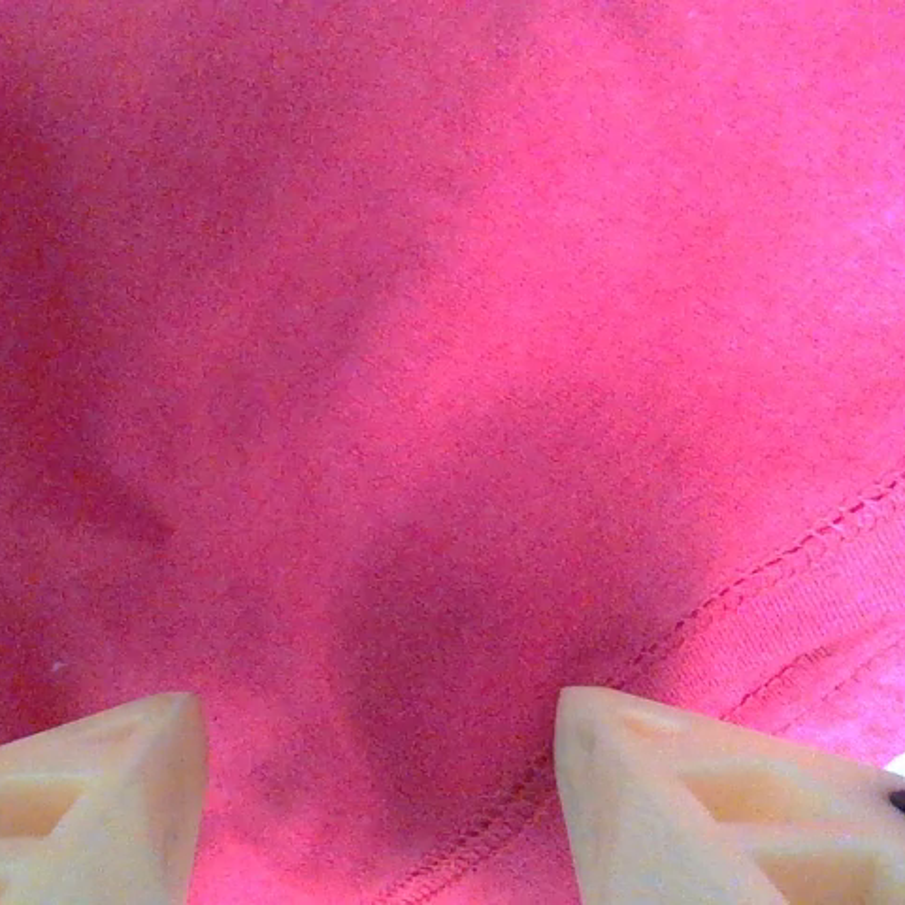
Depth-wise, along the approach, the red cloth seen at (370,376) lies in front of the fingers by 3.5 centimetres.
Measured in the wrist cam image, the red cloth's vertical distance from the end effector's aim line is 3.4 centimetres up.
